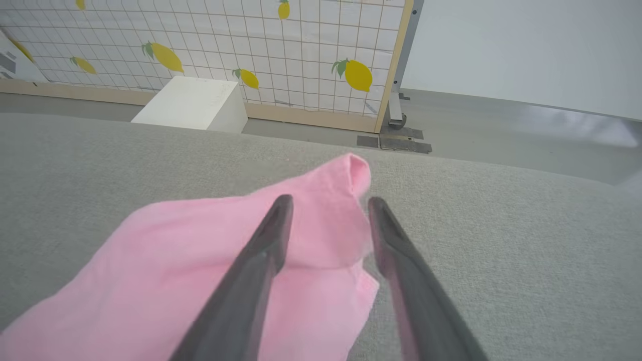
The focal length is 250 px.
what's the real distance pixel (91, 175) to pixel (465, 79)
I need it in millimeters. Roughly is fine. 978
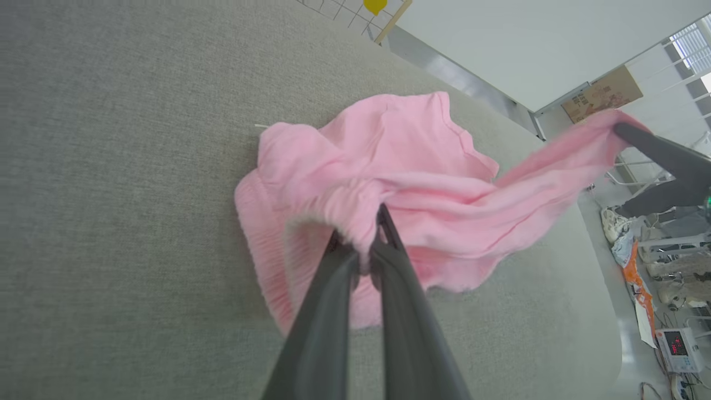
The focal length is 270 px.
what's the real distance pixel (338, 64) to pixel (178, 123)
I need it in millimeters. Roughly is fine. 167
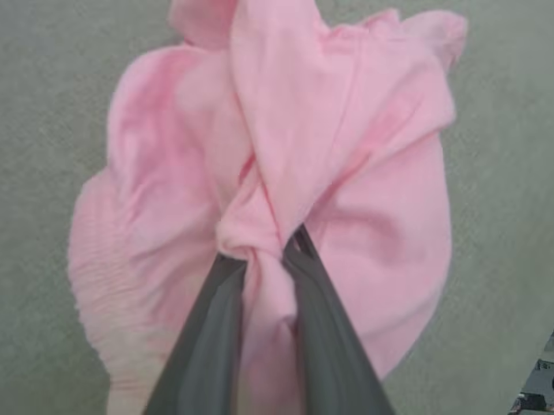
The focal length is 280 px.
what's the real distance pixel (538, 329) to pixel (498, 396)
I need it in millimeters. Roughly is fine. 52
